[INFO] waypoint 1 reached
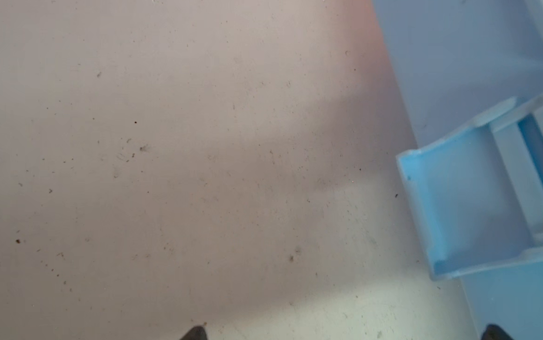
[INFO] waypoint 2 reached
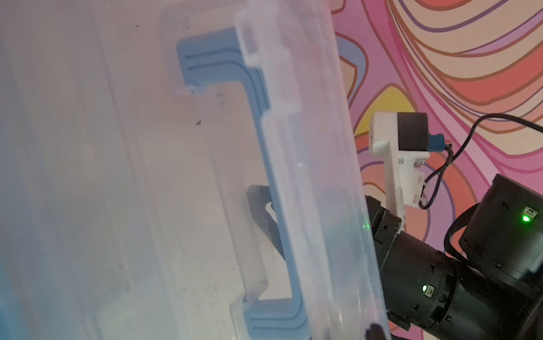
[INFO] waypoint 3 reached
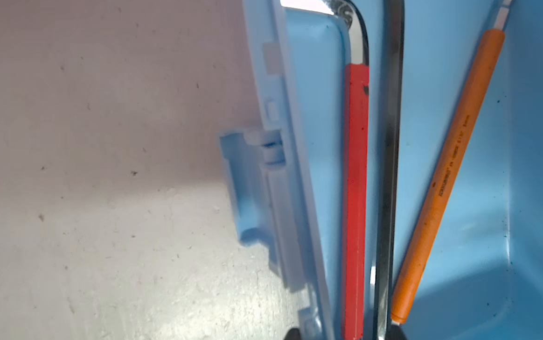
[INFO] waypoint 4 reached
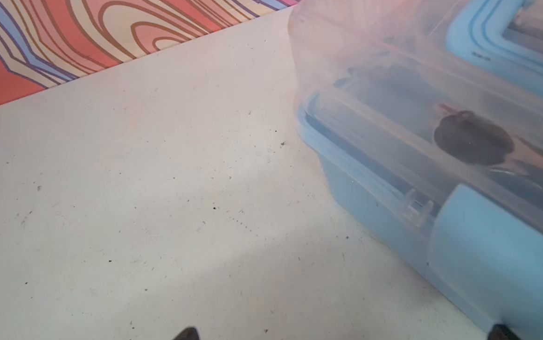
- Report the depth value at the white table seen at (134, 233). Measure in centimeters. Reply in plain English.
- The white table seen at (134, 233) sits about 26.6 cm away.
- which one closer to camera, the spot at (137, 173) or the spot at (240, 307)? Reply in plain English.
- It's the spot at (240, 307).
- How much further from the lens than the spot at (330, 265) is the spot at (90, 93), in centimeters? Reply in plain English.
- 21.7 cm, approximately.
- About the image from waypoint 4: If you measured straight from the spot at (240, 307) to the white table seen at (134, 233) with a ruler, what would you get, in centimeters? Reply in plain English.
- ~11.0 cm
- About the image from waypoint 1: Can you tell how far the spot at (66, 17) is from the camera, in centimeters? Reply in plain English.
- It's 24.2 cm away.
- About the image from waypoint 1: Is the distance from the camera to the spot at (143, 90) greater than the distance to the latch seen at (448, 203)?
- Yes.
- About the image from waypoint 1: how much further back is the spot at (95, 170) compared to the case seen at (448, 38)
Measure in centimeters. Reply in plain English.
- The spot at (95, 170) sits 9.5 cm further back.
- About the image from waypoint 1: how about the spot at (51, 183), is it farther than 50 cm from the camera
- No.
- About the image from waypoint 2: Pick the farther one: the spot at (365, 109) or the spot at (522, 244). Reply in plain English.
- The farther one is the spot at (365, 109).
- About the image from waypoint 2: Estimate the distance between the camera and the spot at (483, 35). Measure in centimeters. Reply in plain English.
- The spot at (483, 35) sits about 32.8 cm away.
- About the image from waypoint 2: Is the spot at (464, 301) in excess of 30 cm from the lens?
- No.
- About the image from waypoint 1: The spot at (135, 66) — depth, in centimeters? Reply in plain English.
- 22.7 cm or so.
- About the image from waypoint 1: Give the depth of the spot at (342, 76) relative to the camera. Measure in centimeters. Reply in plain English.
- About 21.4 cm from the camera.
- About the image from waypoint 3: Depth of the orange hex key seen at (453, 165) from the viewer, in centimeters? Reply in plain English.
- The depth is 15.5 cm.
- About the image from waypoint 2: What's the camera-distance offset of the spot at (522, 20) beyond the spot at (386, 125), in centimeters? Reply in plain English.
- My estimate is 5.7 cm.
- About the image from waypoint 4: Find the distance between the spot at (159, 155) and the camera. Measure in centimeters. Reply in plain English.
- Depth: 31.2 cm.
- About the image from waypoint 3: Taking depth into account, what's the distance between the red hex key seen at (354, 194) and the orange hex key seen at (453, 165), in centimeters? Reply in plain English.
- approx 6.1 cm
